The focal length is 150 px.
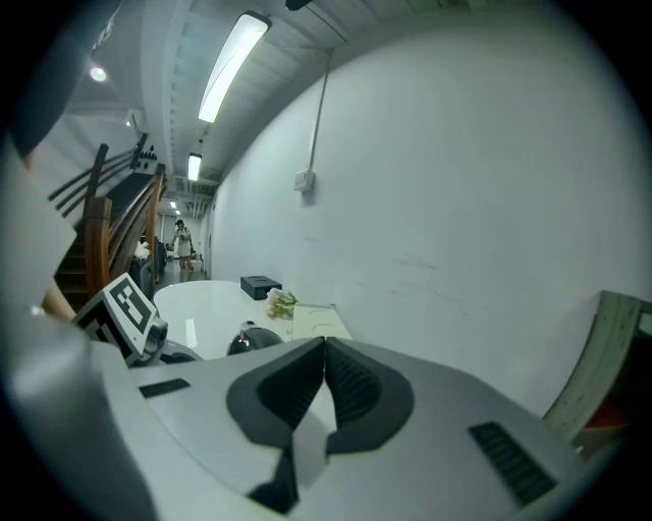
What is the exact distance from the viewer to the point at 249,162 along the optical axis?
137.3cm

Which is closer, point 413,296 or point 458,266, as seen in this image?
point 458,266

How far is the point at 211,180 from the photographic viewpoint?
9.719ft

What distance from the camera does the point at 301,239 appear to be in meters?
0.72

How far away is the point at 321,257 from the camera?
624 millimetres

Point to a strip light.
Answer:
(229, 67)

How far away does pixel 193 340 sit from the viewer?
1.172 feet

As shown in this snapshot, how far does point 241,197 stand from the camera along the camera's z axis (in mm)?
1420

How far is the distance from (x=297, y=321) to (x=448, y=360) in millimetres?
437

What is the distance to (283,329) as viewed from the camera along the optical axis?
514 millimetres

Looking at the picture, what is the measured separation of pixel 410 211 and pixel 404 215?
18 millimetres

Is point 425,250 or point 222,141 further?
point 222,141

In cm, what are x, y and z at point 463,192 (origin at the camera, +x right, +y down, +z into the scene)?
(34.0, -16.8, 29.3)

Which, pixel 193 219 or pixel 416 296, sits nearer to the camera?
pixel 416 296

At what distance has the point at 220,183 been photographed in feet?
8.86

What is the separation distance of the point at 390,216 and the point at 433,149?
24.0cm

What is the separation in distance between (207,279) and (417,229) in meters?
4.35

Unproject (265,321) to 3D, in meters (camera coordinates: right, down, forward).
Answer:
(-0.241, 0.239, 0.554)
